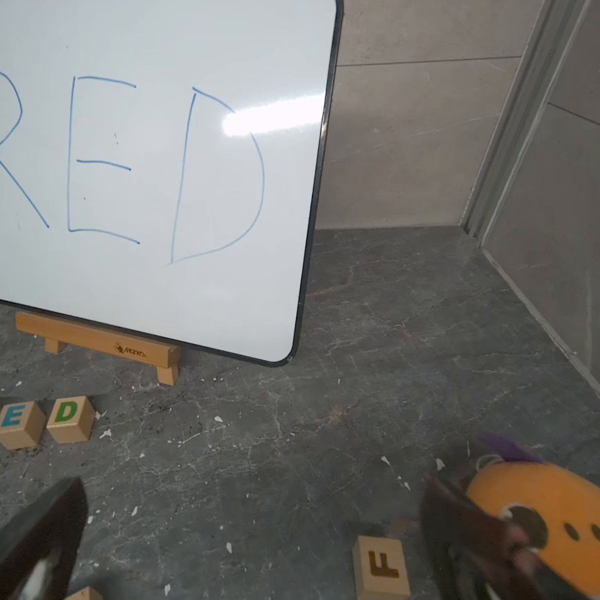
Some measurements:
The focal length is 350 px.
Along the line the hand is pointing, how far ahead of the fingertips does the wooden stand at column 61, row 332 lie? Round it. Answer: 25 cm
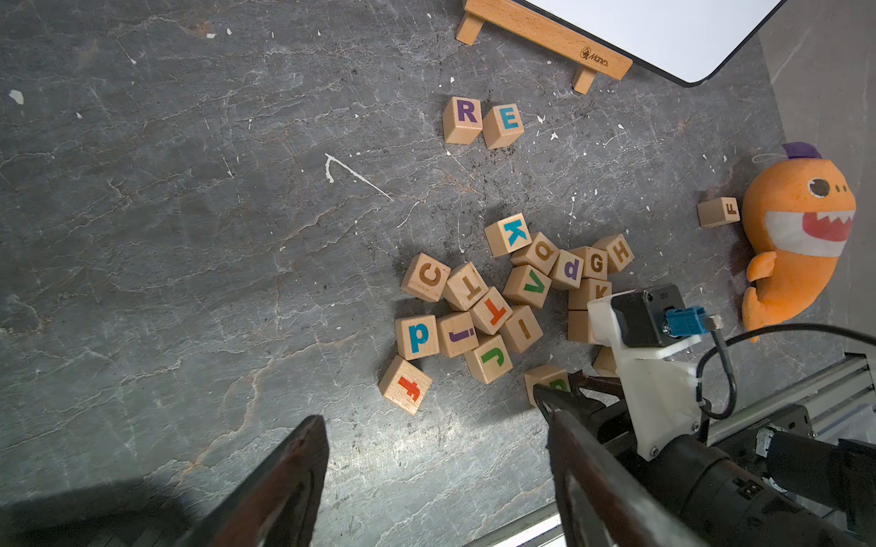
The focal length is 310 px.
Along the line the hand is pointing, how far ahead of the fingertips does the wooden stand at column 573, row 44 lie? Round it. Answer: 31 cm
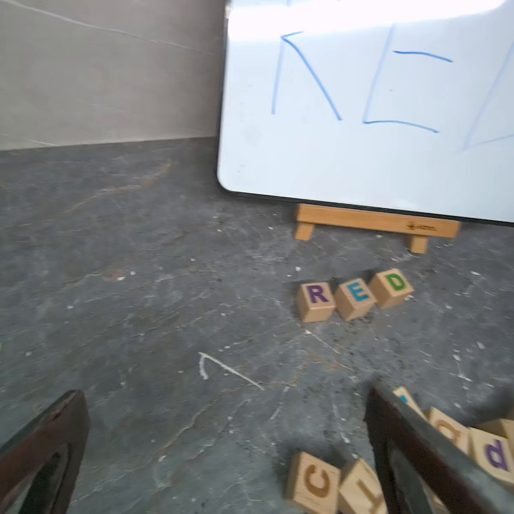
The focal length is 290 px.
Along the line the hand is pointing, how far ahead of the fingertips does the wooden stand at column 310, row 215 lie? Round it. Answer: 27 cm
